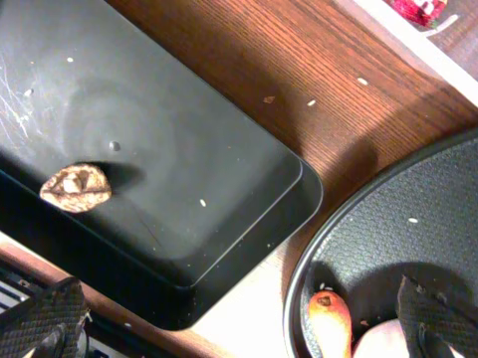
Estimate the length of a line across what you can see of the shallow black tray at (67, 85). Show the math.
Actual span ≈ 17.6 cm
Edge pixels: (49, 259), (175, 58)
Span in pixels = √((175 − 49)² + (259 − 58)²) = 237 px
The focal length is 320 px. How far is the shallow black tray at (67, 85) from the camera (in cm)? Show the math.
Distance from the camera = focal length × actual span ÷ span in pixels = 320 × 17.6 ÷ 237 = 23.8 cm
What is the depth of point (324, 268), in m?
0.274
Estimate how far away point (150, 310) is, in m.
0.263
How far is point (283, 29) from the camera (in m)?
0.205
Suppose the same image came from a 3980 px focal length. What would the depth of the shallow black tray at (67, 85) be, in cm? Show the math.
Distance from the camera = focal length × actual span ÷ span in pixels = 3980 × 17.6 ÷ 237 = 295.6 cm
